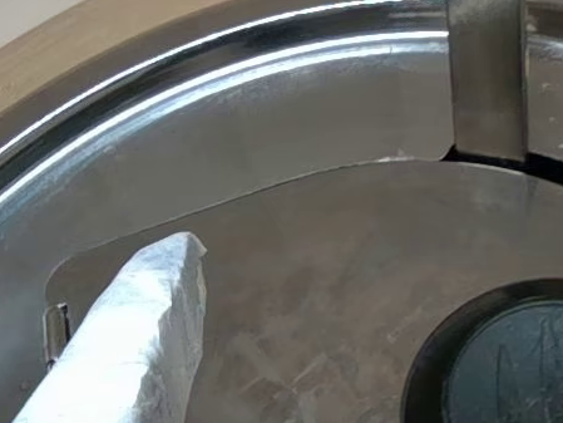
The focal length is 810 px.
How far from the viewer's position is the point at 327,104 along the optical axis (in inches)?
7.06

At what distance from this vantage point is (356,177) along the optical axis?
148 mm

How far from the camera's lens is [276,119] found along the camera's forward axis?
0.571 ft

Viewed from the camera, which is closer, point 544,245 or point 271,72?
point 544,245

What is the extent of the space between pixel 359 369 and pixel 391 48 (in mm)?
88

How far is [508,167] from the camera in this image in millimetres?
141

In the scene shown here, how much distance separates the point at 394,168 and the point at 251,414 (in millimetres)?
52

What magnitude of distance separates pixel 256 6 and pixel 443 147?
0.068m

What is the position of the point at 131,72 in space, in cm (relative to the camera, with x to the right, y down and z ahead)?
(-3.3, -3.1, 19.4)

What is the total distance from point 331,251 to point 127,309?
48 mm

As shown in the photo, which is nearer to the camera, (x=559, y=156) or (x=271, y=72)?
(x=559, y=156)

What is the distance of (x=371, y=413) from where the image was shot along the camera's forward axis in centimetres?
12.0

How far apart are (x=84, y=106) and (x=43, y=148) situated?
13 mm

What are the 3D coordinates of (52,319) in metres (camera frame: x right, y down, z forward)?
(-0.042, 0.020, 0.154)

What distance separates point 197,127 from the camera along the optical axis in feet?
0.610

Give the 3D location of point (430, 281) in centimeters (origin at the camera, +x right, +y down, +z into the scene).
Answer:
(2.5, 1.2, 13.2)

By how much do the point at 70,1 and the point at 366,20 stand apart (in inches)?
3.47

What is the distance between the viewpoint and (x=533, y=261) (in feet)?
0.424

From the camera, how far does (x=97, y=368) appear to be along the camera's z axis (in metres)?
0.090

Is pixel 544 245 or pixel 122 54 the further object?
pixel 122 54

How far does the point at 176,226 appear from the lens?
0.154 m
